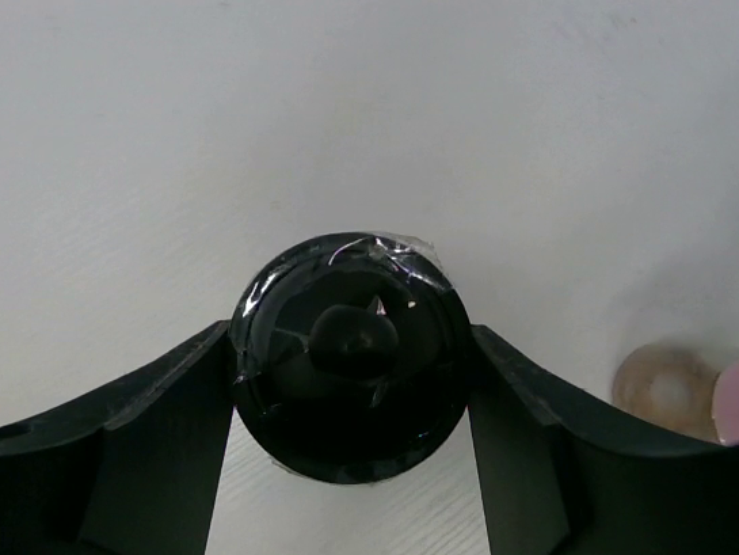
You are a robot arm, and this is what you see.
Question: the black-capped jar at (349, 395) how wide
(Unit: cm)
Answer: 5.4

